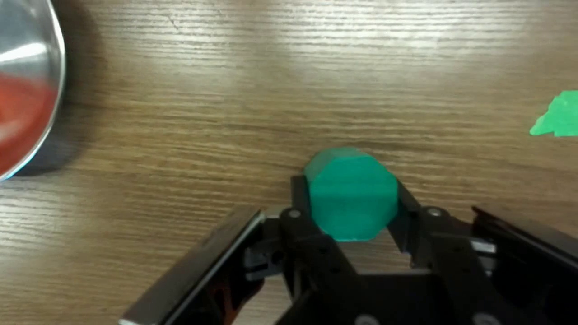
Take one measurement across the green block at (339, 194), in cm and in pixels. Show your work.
Physical span: about 4.1 cm
Endpoints: (309, 197), (397, 191)
Span in the image = sqrt((397 - 309)^2 + (197 - 191)^2) = 88 px
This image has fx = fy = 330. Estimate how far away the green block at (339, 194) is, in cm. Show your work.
Distance from the camera = focal length * physical span / span in the image = 330 * 4.1 / 88 = 15.4 cm
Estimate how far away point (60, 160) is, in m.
0.20
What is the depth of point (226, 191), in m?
0.20
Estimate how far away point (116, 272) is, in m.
0.21
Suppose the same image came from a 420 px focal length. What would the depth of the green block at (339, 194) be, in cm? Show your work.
Distance from the camera = focal length * physical span / span in the image = 420 * 4.1 / 88 = 19.6 cm
